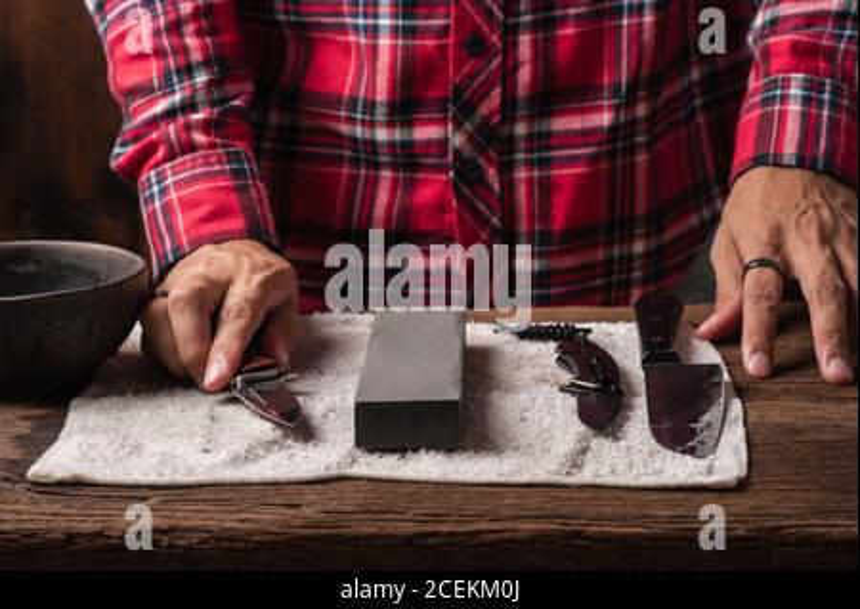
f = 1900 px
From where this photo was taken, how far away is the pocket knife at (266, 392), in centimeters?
about 124.6 cm
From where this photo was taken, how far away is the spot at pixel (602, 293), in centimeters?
about 178.1 cm
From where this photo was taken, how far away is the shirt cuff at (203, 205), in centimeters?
about 150.7 cm
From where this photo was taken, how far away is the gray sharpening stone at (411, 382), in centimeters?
about 117.1 cm
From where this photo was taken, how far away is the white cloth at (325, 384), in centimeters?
about 128.4 cm
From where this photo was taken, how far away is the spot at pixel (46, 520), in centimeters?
about 109.4 cm
